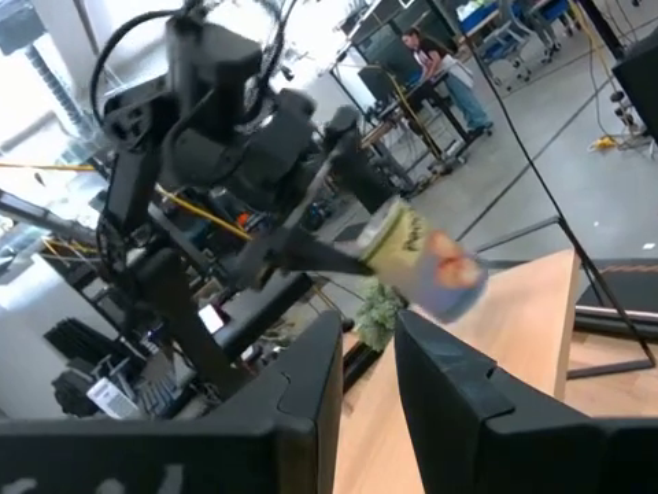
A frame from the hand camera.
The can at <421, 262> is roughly 6.1 cm across.
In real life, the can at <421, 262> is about 10.7 cm long.
